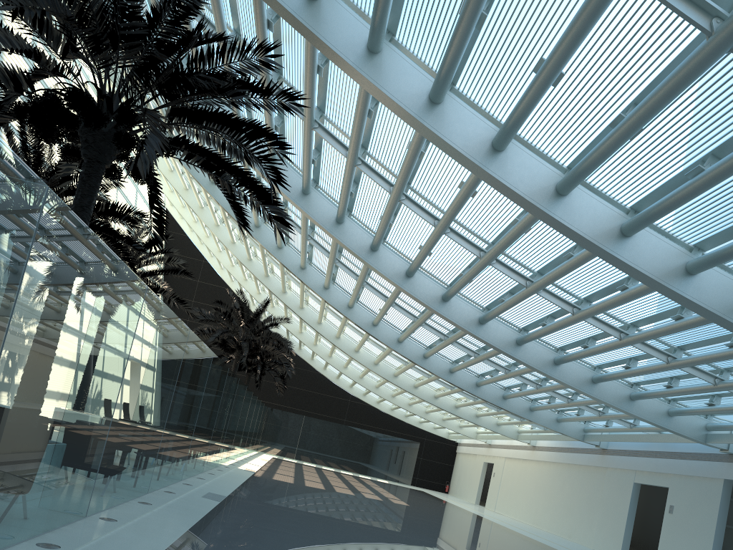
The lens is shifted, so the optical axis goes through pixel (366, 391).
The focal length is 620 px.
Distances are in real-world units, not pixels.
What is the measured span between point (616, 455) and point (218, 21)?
16.0 m

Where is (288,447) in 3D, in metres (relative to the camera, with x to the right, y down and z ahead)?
(-4.53, 3.31, 36.38)

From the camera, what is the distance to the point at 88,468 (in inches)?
256

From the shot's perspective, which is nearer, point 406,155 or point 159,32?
point 159,32

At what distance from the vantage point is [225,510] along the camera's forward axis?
10.1 metres

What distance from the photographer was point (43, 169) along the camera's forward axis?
1258 cm

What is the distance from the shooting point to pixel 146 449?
348 inches

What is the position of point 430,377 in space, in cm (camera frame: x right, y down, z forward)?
(233, -49, 2269)

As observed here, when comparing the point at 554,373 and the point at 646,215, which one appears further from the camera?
the point at 554,373

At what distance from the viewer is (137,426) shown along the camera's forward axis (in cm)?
809

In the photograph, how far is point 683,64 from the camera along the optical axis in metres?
5.14

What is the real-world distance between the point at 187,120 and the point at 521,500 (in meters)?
21.8

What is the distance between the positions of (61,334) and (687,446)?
15.5 metres

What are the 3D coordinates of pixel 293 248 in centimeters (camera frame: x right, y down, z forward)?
(-229, -449, 1968)

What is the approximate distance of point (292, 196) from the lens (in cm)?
1350

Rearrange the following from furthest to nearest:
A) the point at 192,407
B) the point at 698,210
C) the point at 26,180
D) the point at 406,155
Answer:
1. the point at 192,407
2. the point at 406,155
3. the point at 698,210
4. the point at 26,180

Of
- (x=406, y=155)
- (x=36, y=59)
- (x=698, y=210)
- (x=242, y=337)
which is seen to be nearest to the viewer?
(x=36, y=59)

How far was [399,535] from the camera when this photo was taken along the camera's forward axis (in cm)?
1210

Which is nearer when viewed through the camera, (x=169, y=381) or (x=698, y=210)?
(x=698, y=210)

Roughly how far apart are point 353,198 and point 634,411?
776 centimetres

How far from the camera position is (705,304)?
7783mm

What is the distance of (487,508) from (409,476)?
735 cm

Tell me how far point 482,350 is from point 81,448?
40.8 feet
